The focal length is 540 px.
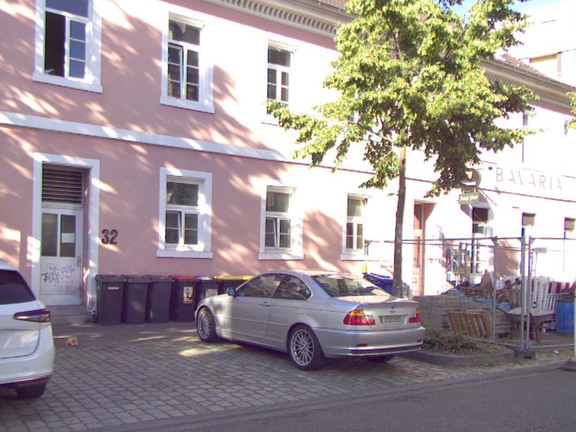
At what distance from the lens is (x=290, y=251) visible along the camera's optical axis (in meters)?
15.2

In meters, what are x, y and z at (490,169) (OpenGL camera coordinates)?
(7.31, 1.59, -21.15)

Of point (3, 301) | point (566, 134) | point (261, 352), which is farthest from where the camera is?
point (566, 134)

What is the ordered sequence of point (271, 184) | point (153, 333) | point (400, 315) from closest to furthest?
point (400, 315) < point (153, 333) < point (271, 184)

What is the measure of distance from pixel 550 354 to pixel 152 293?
7.81m

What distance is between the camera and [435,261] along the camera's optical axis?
62.6 ft

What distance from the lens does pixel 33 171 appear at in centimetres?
1102

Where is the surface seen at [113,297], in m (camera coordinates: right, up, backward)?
(-3.81, -1.69, -11.28)

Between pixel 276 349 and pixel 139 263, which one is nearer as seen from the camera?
pixel 276 349

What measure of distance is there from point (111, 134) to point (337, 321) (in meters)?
7.45

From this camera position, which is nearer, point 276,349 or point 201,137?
point 276,349

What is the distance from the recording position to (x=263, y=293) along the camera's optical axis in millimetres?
8445

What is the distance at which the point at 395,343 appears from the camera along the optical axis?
755 centimetres

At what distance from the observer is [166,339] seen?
367 inches

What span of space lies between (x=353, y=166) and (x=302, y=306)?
9.66 meters

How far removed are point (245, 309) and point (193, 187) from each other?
20.2 feet

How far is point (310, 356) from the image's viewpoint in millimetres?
7425

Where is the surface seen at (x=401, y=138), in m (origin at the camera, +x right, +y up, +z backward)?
(2.09, 1.38, -10.65)

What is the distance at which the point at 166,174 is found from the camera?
43.1 feet

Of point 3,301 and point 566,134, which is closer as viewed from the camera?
point 3,301

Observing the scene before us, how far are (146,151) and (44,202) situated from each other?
2.62m

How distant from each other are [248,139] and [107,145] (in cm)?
395

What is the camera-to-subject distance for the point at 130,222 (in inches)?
484
